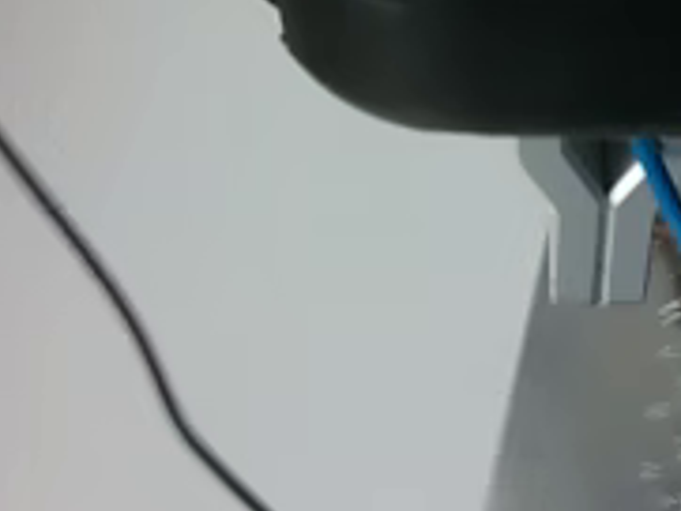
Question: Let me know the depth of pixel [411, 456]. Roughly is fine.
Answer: 38 cm

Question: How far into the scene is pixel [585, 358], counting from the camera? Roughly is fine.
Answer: 37 cm

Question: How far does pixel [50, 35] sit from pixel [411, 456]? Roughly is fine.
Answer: 25 cm

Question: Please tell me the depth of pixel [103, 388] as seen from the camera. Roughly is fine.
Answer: 43 cm

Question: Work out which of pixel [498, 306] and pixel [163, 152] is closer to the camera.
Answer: Pixel [498, 306]

